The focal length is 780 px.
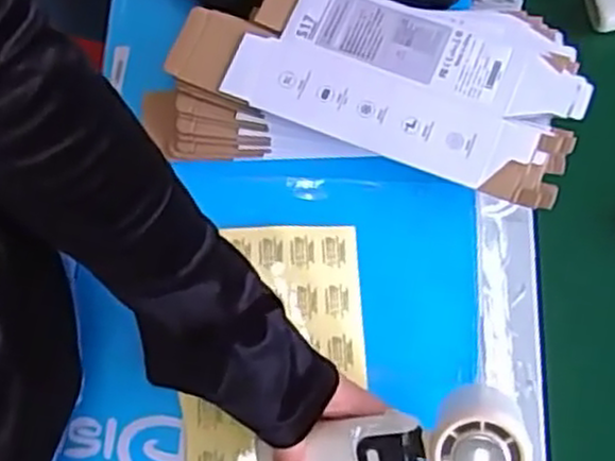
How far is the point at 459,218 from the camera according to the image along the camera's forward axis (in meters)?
0.582

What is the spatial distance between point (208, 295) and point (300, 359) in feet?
0.259

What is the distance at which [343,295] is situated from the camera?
1.834 feet

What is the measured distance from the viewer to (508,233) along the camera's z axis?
23.05 inches

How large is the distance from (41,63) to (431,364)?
35.6 centimetres

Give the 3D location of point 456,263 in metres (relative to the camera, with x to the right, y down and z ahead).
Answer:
(0.109, 0.025, 0.580)

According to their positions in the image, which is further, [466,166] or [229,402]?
[466,166]

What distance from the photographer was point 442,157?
554 mm

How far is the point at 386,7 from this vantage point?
1.945 ft

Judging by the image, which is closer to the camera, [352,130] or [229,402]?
[229,402]

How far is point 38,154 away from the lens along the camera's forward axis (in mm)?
338

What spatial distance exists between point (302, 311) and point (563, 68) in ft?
0.855

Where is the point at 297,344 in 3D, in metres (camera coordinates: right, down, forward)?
(-0.006, 0.068, 0.466)

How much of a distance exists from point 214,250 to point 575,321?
12.21 inches

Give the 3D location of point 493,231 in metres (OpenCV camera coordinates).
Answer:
(0.138, 0.001, 0.585)

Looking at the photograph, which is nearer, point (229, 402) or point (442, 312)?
point (229, 402)

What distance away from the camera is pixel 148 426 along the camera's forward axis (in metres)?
0.529

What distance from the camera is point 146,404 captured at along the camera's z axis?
0.531 m

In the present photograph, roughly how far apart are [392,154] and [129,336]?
225 mm

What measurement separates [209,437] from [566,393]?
0.265 metres

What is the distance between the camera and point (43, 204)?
1.184 ft
